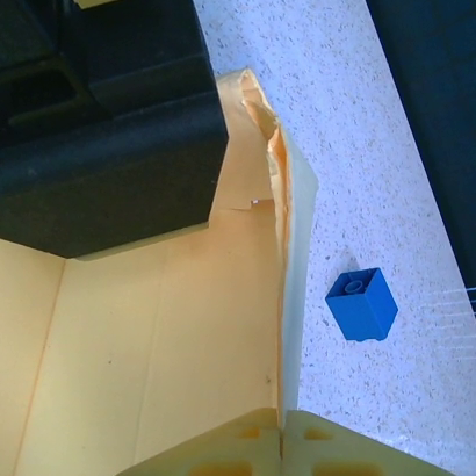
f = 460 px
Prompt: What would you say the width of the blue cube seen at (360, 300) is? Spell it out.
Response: Four centimetres.

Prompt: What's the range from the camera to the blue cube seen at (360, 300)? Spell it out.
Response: Thirty centimetres.

